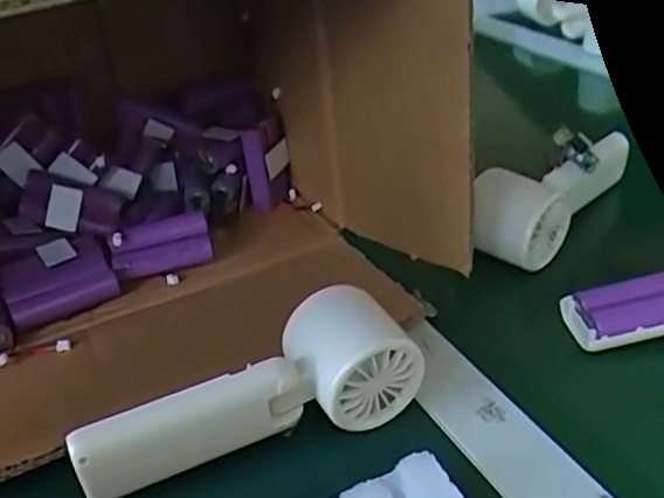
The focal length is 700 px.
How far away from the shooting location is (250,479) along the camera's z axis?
0.349 meters

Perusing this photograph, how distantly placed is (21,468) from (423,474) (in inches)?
7.43

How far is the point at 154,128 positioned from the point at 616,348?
1.164 ft

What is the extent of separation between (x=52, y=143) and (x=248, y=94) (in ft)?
0.508

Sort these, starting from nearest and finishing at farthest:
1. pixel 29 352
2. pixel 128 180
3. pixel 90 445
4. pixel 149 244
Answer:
pixel 90 445
pixel 29 352
pixel 149 244
pixel 128 180

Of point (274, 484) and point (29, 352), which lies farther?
point (29, 352)

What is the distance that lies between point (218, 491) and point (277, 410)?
52 millimetres

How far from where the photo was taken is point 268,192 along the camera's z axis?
0.535m

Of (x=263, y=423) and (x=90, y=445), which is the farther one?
(x=263, y=423)

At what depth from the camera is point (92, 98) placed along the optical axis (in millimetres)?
497

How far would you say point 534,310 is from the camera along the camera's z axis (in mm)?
473

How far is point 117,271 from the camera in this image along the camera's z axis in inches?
18.01

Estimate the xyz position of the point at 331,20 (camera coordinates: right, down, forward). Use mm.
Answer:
(0, -137, 422)

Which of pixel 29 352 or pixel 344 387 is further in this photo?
pixel 29 352

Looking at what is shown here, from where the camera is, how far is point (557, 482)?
321mm

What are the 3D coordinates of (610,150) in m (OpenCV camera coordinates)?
(0.210, -0.074, 0.531)

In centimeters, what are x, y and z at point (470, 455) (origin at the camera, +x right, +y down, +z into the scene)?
(6.7, 9.9, 33.9)

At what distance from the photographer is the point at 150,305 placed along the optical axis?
1.471 ft

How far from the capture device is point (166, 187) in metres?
0.559

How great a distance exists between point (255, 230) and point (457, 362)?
0.189 metres

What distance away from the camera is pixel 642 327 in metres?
0.390

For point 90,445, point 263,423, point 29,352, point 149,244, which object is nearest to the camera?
point 90,445

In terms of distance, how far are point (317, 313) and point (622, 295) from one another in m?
0.179
